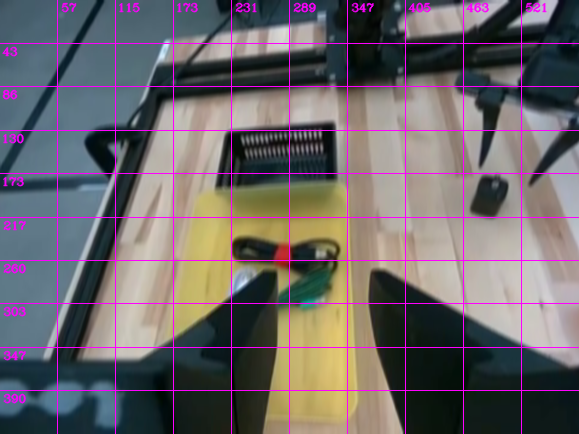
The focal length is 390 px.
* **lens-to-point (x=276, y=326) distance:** 9.8 cm
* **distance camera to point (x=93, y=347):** 46.0 cm
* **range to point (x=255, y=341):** 7.2 cm
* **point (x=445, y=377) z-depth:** 6.4 cm
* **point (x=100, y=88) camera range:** 228.2 cm
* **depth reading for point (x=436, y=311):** 7.8 cm
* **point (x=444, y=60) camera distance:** 61.8 cm
